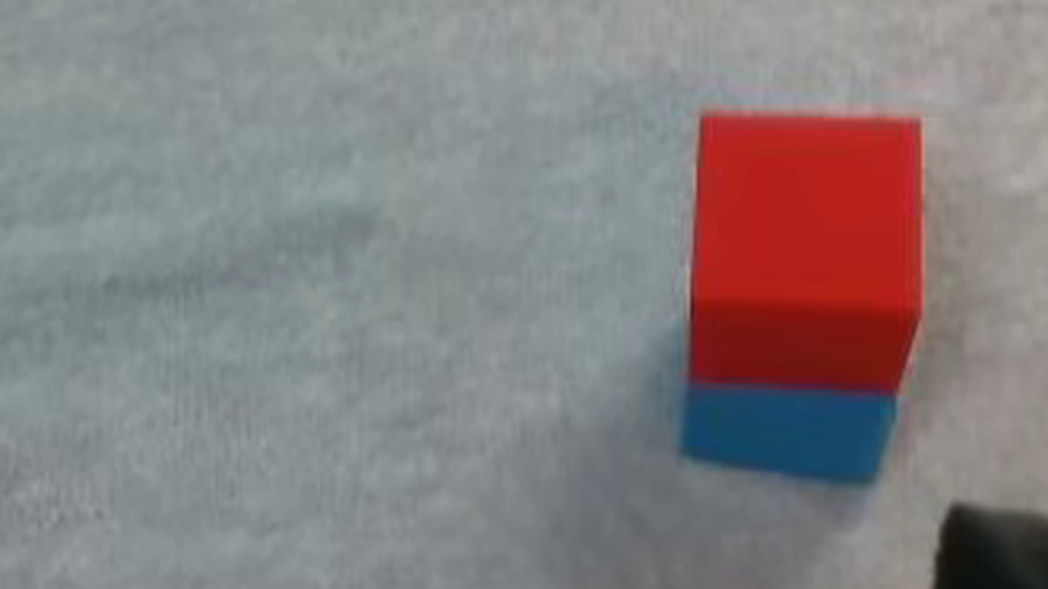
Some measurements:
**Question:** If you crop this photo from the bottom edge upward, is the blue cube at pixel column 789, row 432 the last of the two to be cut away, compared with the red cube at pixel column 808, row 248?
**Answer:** no

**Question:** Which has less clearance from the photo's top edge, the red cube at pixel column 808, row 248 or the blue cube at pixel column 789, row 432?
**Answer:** the red cube

